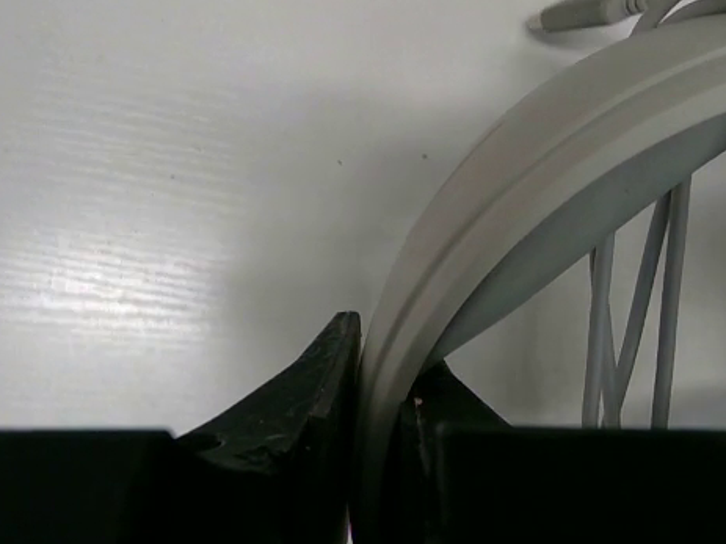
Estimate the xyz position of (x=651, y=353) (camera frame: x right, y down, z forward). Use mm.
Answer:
(115, 33, 238)

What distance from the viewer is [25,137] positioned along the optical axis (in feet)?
0.675

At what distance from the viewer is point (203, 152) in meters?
0.213

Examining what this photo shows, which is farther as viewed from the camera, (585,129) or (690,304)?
(690,304)

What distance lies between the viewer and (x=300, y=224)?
218mm

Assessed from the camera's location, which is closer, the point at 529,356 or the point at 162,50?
the point at 162,50

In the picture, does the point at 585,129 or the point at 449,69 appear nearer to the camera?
the point at 585,129

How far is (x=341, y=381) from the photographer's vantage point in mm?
104

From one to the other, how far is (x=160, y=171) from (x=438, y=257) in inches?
5.71

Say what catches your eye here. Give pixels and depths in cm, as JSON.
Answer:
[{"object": "headphones", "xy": [579, 143], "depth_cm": 8.6}]

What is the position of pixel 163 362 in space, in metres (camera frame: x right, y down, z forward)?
(-0.067, 0.031, 0.214)

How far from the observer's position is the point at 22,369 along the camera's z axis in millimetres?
208

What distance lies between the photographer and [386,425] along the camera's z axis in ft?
0.331

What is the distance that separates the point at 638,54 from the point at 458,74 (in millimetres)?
137

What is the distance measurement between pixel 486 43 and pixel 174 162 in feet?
0.394

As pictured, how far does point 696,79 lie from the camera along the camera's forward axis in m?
0.084

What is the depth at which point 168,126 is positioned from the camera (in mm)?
211

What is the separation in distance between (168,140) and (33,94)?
0.144 ft
